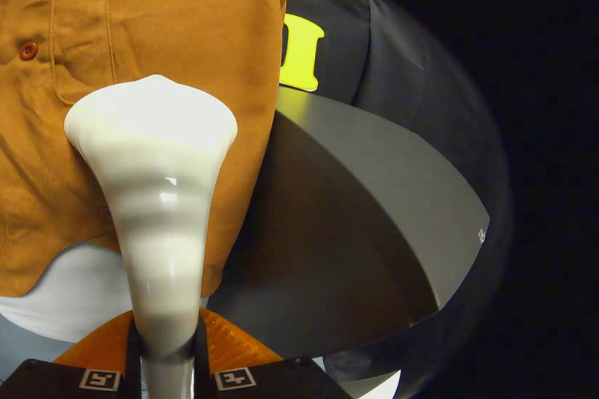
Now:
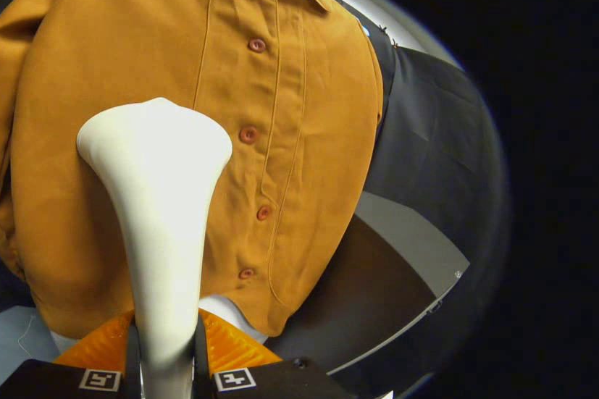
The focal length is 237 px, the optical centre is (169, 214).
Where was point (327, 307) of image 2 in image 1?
[260, 269]
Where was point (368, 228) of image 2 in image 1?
[298, 141]
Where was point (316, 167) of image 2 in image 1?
[153, 56]
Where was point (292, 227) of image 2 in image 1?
hidden
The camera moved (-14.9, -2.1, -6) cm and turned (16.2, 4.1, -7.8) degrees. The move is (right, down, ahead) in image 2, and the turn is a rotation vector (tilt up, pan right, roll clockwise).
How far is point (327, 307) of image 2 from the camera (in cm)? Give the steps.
Same point in image 1: (260, 269)
Lens distortion: too large to triangulate
Depth by eye ≈ 23.2 cm
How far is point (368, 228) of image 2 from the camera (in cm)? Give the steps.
Same point in image 1: (298, 141)
Lens distortion: too large to triangulate
Depth by eye ≈ 19.3 cm
